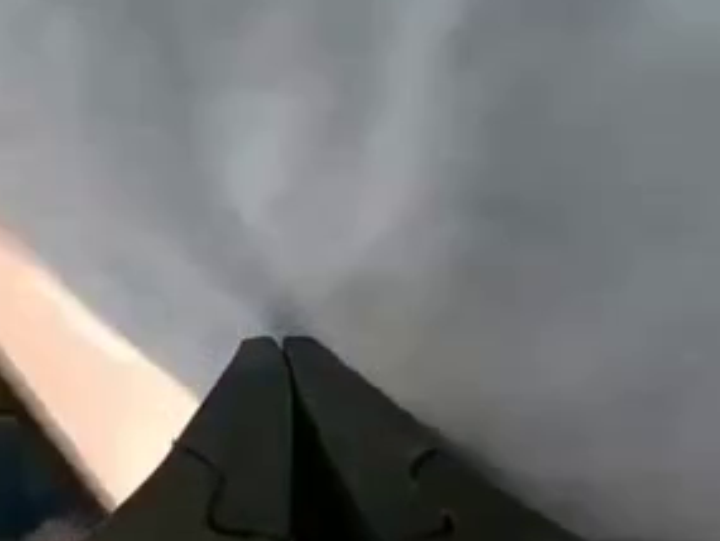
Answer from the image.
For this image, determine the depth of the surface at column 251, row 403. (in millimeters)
83mm
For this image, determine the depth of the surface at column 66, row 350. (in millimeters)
236mm
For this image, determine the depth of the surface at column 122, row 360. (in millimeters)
224mm
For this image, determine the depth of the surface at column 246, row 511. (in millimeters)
63mm
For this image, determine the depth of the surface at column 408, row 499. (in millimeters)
67mm
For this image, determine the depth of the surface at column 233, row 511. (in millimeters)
62mm
